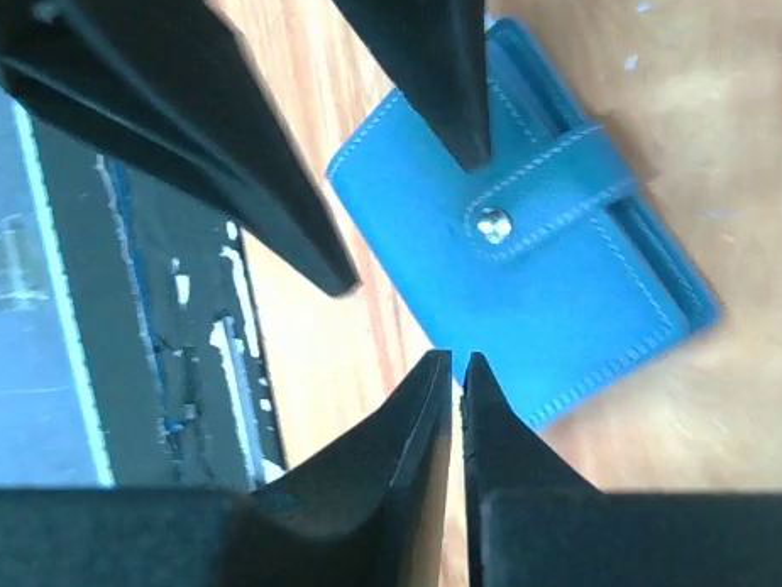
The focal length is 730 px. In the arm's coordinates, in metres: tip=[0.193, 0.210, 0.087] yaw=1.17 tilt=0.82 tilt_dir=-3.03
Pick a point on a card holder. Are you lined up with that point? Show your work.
Card holder: pixel (545, 278)
Spot straight below the gripper: (557, 313)
Gap right in the picture ≈ -0.003 m
Gap up in the picture ≈ 0.010 m
Picture right, in the arm's axes = (cos(yaw), sin(yaw)) = (cos(1.17), sin(1.17)) = (0.390, 0.921)
Picture up, in the arm's axes = (-sin(yaw), cos(yaw)) = (-0.921, 0.390)
Move = gap right × picture right + gap up × picture up = -0.003 × (0.390, 0.921) + 0.010 × (-0.921, 0.390) = (-0.010, 0.001) m
Goal = tip + move = (0.193, 0.210) + (-0.010, 0.001) = (0.183, 0.211) m
Distance to move = √((-0.010)² + 0.001²) = 0.010 m
Lined up (within 0.02 m)? 0.010 < 0.02, so yes
